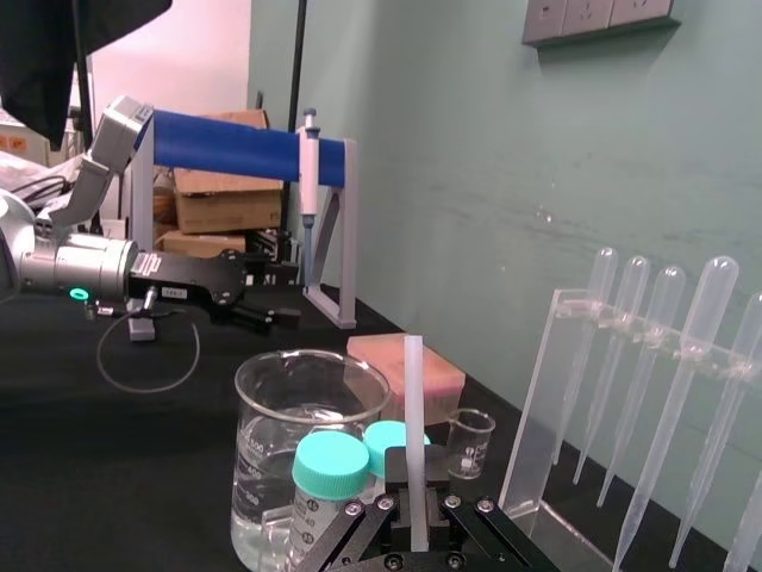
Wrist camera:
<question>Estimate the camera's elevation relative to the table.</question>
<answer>The lens's height over the table is 0.256 meters.</answer>
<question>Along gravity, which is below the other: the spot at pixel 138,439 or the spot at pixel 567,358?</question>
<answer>The one that's lower is the spot at pixel 138,439.</answer>
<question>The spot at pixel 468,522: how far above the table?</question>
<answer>Measured up from the table, the spot at pixel 468,522 is at 0.168 meters.</answer>
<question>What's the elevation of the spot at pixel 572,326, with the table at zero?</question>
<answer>The spot at pixel 572,326 is 0.167 meters above the table.</answer>
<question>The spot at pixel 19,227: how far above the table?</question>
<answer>The spot at pixel 19,227 is 0.163 meters above the table.</answer>
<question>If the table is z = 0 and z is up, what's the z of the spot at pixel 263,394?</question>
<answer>Relative to the table, the height of the spot at pixel 263,394 is 0.098 meters.</answer>
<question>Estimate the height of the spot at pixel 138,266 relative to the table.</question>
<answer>Relative to the table, the height of the spot at pixel 138,266 is 0.136 meters.</answer>
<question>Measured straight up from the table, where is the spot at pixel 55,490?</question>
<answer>Measured up from the table, the spot at pixel 55,490 is at 0.000 meters.</answer>
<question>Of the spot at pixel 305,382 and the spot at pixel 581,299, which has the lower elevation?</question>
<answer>The one that's lower is the spot at pixel 305,382.</answer>
